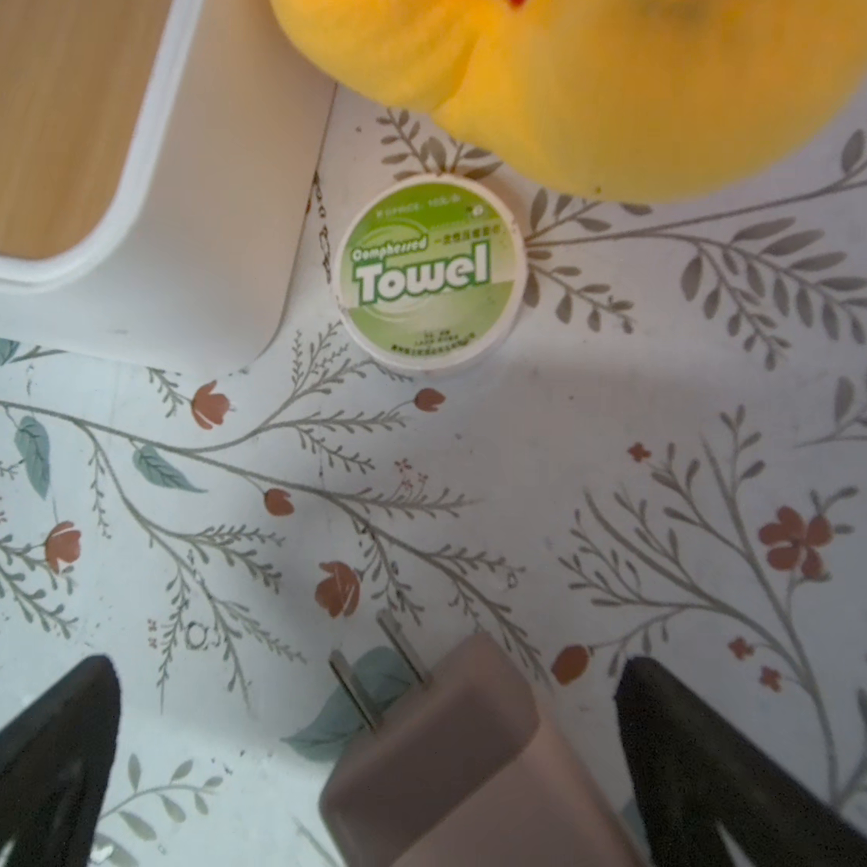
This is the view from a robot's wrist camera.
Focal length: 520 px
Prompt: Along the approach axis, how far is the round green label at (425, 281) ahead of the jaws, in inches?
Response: ~2.3 inches

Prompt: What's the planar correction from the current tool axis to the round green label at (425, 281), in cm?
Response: 1.2 centimetres right; 5.6 centimetres up

